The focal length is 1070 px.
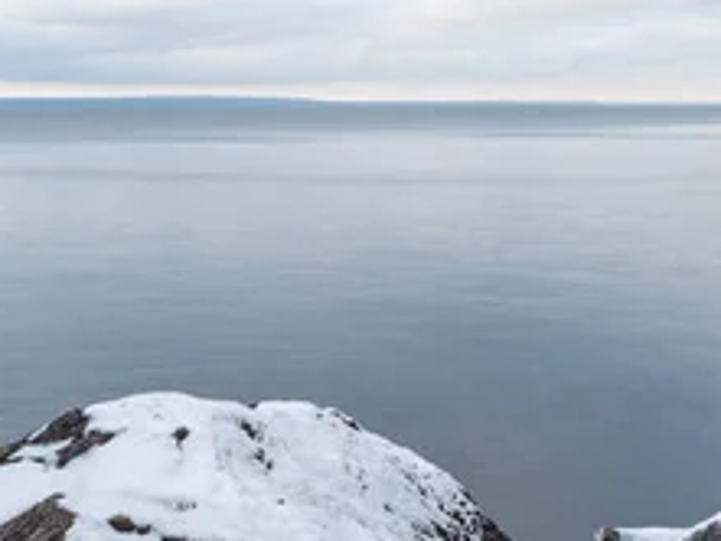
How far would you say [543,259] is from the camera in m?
56.0

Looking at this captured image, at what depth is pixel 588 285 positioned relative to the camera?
48385 mm

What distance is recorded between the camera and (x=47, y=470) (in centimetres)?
1083

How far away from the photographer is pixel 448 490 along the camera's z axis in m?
12.5

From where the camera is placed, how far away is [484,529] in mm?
12168

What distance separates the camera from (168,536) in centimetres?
897
